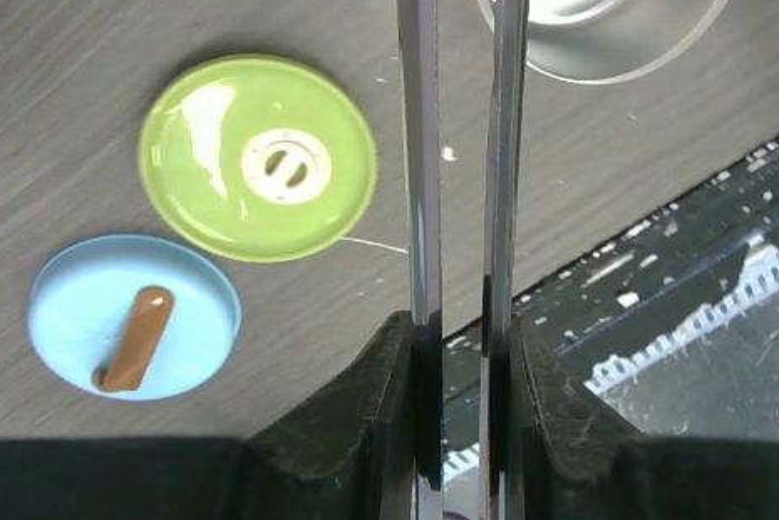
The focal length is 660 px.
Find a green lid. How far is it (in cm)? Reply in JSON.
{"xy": [257, 151], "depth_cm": 32.9}
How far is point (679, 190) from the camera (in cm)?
41.5
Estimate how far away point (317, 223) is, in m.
0.359
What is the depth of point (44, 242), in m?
0.345
